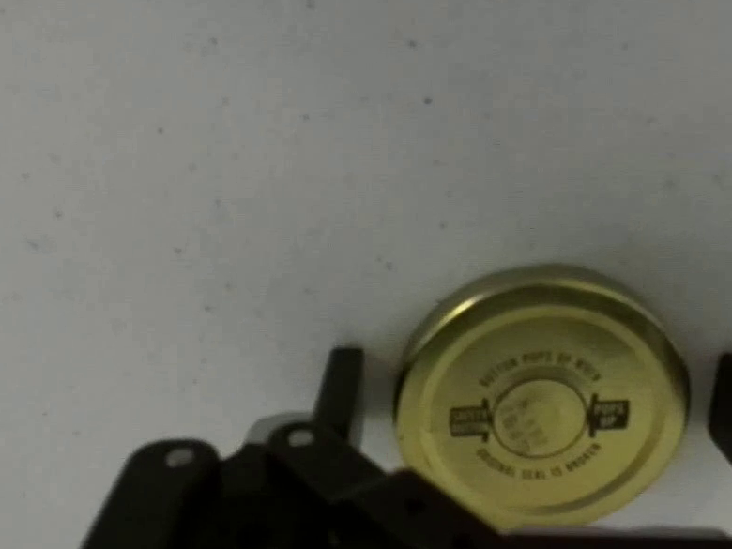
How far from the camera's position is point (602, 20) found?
12.6cm

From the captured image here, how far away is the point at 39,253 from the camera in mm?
150

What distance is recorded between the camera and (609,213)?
14.0 centimetres

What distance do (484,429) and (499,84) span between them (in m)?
0.075

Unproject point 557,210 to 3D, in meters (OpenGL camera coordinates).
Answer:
(0.040, 0.013, -0.140)

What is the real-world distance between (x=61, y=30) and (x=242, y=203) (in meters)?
0.044

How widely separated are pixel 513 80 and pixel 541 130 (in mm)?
11

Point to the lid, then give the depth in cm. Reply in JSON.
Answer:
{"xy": [541, 418], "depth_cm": 15.2}

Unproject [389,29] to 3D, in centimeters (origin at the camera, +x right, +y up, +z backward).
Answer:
(0.5, 4.5, -12.9)

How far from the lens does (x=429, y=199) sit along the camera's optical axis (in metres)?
0.141

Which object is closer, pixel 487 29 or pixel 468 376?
pixel 487 29

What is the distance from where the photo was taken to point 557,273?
14.5 cm

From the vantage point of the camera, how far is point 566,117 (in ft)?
0.436

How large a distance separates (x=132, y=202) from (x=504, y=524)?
0.368 ft

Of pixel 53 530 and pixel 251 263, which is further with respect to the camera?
pixel 53 530

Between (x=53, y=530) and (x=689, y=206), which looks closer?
(x=689, y=206)

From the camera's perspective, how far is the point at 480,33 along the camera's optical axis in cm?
12.8

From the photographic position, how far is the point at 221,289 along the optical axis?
0.494ft
